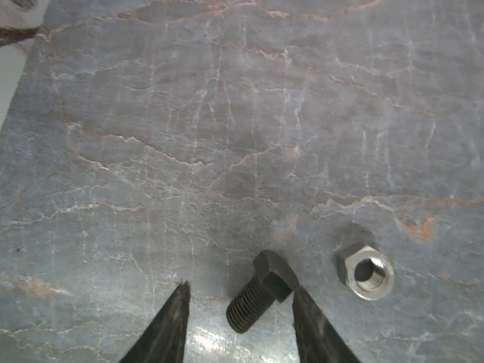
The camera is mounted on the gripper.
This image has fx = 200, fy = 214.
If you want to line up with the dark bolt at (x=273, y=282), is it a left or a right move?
Right, I think.
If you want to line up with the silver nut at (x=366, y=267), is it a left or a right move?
Right, I think.
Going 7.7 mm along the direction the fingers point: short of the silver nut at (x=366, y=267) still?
Yes.
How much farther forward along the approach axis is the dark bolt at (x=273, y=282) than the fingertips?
Approx. 0.6 cm.
